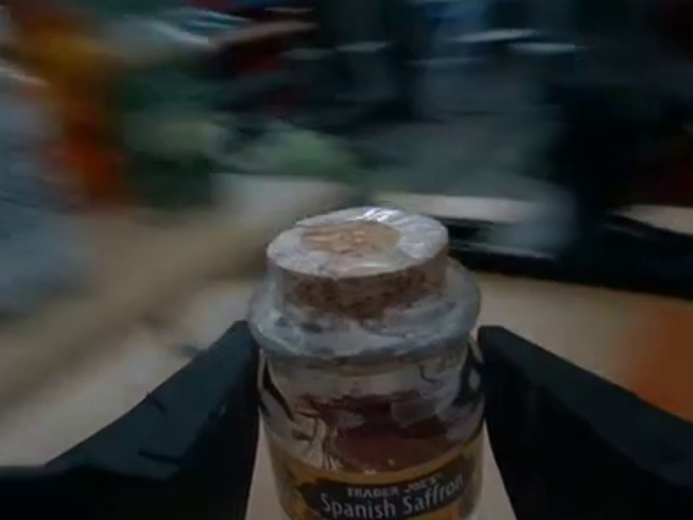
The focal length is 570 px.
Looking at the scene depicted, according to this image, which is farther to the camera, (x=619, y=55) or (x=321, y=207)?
(x=619, y=55)

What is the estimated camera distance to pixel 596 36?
0.396 m

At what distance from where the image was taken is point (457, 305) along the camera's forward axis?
0.294 ft

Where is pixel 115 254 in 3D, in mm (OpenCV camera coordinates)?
(-99, -2, 241)

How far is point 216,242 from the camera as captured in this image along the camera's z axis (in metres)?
0.240

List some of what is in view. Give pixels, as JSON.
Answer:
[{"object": "small glass saffron jar", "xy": [371, 372]}]

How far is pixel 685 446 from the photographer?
64 millimetres

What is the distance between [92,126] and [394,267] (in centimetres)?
28.7

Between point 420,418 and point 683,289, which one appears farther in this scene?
point 683,289

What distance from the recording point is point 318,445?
89mm

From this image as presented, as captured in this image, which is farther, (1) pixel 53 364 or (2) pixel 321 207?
(2) pixel 321 207

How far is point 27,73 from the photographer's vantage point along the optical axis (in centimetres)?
29.3

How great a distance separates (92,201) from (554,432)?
12.16 inches

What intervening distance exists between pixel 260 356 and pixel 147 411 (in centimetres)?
2.5

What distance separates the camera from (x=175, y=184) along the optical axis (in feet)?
0.888

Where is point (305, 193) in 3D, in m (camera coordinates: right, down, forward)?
(-0.021, -0.034, 0.293)

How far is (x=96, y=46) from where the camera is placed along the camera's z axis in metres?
0.306

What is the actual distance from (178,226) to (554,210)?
1.034 feet
